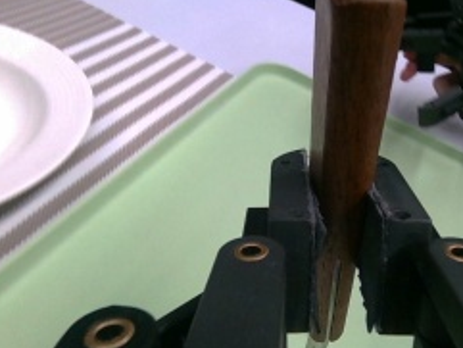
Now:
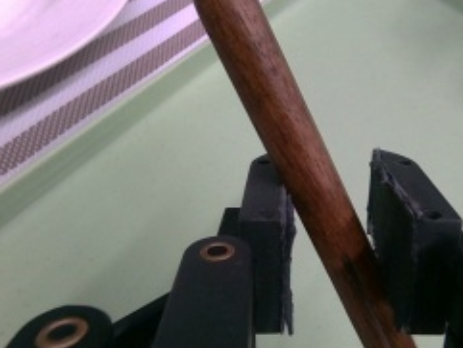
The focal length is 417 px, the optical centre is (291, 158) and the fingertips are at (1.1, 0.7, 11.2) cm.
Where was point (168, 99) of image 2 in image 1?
[125, 189]
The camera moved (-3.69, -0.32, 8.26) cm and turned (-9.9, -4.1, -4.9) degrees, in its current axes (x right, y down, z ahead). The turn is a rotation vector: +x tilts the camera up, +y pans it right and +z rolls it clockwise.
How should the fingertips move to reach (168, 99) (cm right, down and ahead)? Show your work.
In image 1: (125, 189)
Lens distortion: small
Without the rotation = (125, 189) rotated by (9.9, 4.1, 4.9) degrees = (159, 104)
Shift in x = 159 - 168 = -9 px, too small to triangulate
Depth: about 19.5 cm
Right of the camera = (x - centre x) * depth / focal length = (168 - 291) * 19.5 / 417 = -5.8 cm
Down from the camera = (y - centre y) * depth / focal length = (99 - 158) * 19.5 / 417 = -2.8 cm
Offset = (right, down, depth) - fingertips = (-5.8, -2.8, 19.5) - (1.1, 0.7, 11.2) = (-6.9, -3.5, 8.3) cm
Between the fingers? no
